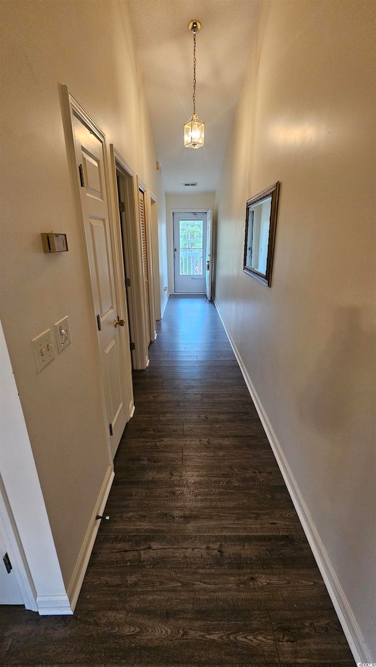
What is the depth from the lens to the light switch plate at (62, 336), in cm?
111.4
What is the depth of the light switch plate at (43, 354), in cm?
96.1
